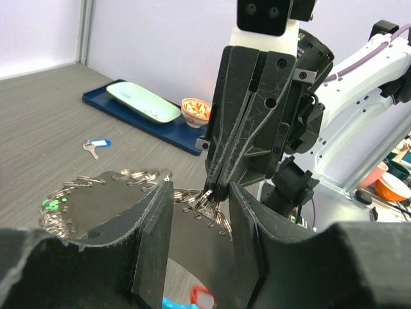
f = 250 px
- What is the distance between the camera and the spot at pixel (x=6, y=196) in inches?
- 15.5 inches
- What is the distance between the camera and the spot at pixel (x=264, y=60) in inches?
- 7.6 inches
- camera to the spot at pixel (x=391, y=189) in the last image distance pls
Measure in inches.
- 33.6 inches
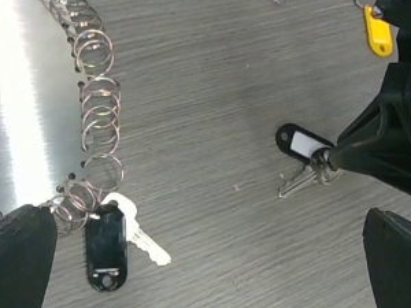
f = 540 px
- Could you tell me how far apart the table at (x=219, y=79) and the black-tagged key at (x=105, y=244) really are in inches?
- 5.1 inches
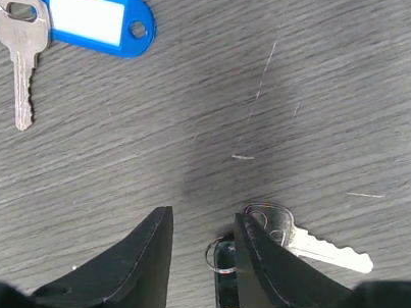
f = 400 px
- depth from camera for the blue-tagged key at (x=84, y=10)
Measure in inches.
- 5.8 inches
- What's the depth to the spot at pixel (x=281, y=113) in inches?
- 5.6 inches
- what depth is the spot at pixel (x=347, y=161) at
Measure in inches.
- 5.6 inches
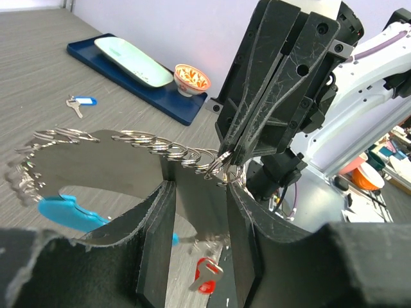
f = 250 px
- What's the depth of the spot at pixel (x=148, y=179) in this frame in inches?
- 6.0 inches
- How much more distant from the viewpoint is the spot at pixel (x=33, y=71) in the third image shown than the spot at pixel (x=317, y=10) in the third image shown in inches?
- 1.1 inches
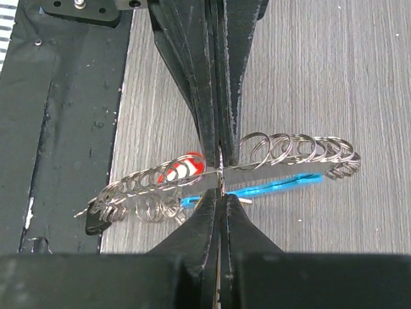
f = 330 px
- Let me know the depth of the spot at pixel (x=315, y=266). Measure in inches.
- 1.3 inches
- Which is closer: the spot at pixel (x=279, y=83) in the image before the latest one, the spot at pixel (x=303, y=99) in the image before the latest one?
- The spot at pixel (x=279, y=83) in the image before the latest one
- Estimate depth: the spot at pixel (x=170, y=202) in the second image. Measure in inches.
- 12.7 inches
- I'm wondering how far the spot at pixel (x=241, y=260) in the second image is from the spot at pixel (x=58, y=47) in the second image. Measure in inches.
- 6.6 inches
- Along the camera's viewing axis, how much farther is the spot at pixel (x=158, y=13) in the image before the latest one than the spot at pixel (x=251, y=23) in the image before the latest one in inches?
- 21.7 inches
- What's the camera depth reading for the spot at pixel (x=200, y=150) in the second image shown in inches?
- 13.3 inches
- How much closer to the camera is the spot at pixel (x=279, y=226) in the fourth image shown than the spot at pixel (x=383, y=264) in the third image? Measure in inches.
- 2.7 inches
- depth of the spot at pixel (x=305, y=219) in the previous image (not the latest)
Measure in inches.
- 24.9 inches
